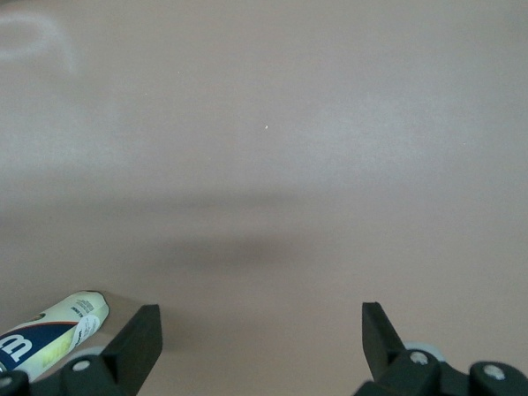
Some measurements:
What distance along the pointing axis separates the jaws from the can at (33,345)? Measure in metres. 0.243 metres.
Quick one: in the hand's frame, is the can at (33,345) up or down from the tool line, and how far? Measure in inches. Down by 6.6 inches.
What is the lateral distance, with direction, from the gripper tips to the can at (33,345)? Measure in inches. Left by 11.8 inches.
